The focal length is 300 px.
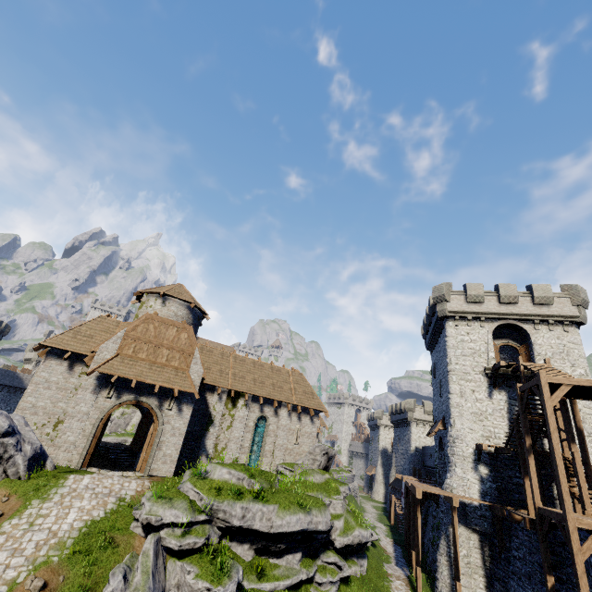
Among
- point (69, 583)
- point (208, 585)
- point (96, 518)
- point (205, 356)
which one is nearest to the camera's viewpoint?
point (69, 583)

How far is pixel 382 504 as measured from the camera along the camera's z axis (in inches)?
2192

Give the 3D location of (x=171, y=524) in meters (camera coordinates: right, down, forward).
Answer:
(-5.02, 9.20, 11.95)

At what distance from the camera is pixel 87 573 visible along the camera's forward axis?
9969 mm

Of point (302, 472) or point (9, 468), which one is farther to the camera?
point (302, 472)

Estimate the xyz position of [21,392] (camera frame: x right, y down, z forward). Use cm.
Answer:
(-5281, 1861, 5700)

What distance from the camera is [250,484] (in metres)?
14.7

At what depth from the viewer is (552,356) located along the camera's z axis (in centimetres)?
2370

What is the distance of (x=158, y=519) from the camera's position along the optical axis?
458 inches

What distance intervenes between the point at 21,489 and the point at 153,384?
277 inches

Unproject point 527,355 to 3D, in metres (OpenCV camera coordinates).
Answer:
(19.44, 5.00, 24.83)

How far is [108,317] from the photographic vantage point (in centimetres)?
2241

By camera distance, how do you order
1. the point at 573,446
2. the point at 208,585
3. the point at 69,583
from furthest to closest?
1. the point at 573,446
2. the point at 208,585
3. the point at 69,583

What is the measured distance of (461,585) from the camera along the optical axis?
56.9ft

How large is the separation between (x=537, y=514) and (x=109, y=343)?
24.8 meters

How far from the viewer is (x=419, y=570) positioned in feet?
61.2

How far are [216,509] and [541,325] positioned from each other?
2784cm

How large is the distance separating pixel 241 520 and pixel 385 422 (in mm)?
60133

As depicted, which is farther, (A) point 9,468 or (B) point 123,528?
(A) point 9,468

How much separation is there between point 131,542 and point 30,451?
688 centimetres

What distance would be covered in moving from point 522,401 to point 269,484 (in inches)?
585

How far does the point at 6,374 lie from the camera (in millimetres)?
55094

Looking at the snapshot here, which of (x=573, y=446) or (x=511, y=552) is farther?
(x=511, y=552)
